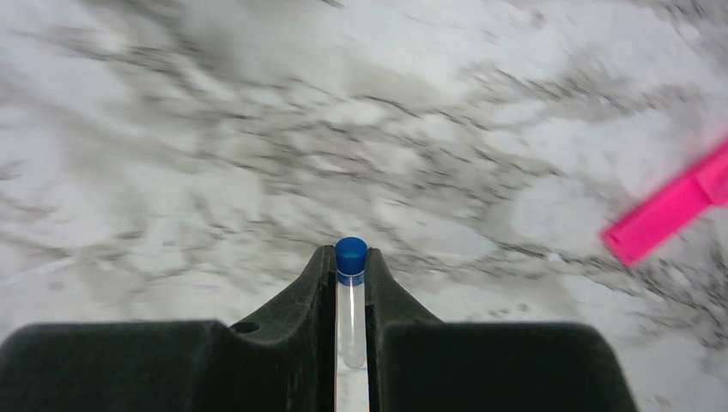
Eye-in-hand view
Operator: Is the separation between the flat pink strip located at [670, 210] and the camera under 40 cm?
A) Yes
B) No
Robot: A
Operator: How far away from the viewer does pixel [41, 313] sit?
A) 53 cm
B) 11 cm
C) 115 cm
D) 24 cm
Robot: D
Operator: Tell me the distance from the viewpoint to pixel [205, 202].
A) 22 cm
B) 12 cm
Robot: A
